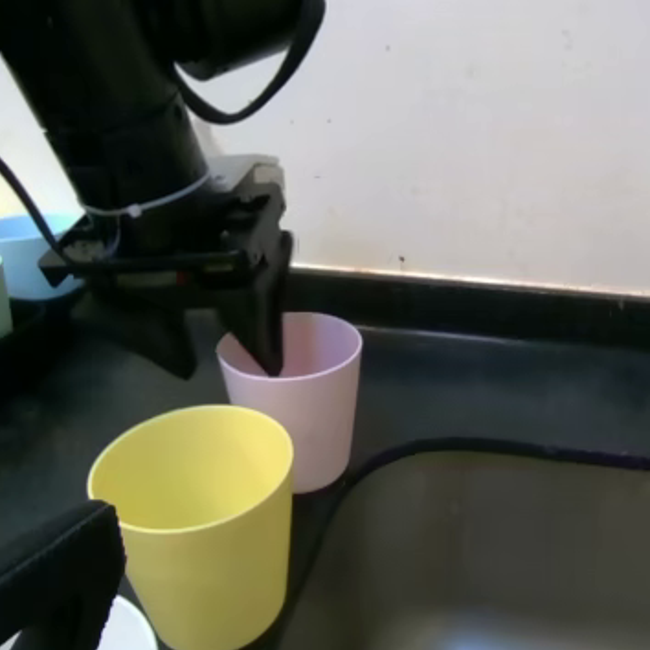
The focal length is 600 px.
Tell me how much farther the gripper must advance to line up with the yellow cup @ column 191, row 470. [metres] Number only. Answer: 0.136
Which way to the yellow cup @ column 191, row 470 from the tool tip, left or right? Answer: left
